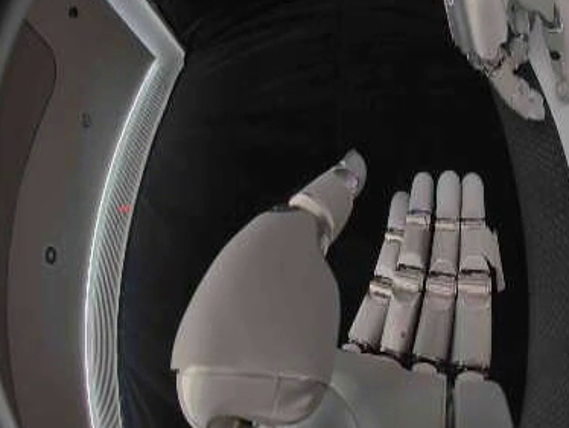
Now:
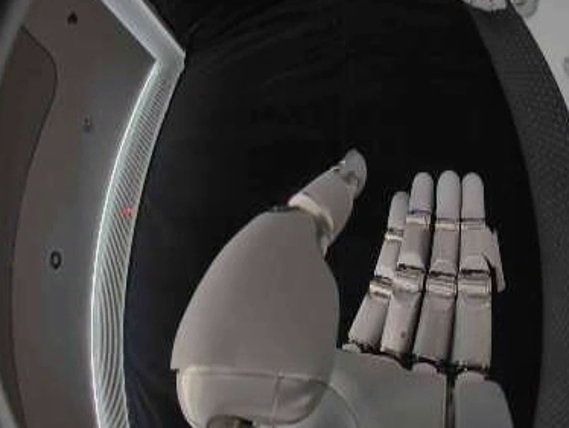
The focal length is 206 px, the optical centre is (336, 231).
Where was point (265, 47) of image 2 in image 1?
[265, 49]
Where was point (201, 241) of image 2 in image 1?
[199, 240]
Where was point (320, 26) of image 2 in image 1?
[320, 30]
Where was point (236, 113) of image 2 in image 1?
[235, 114]
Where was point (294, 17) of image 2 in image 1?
[294, 20]
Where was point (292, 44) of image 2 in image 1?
[292, 47]
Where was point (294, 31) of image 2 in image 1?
[294, 34]
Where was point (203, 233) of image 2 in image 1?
[200, 233]
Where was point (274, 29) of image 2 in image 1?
[274, 31]
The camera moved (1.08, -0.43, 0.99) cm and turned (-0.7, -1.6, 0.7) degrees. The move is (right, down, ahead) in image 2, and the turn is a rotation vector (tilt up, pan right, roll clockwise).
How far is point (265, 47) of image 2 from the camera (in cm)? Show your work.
In image 1: (265, 49)
Lens distortion: too large to triangulate
Depth ≈ 81.7 cm
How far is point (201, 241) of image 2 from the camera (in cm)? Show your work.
In image 1: (199, 240)
Lens distortion: too large to triangulate
Depth ≈ 70.5 cm
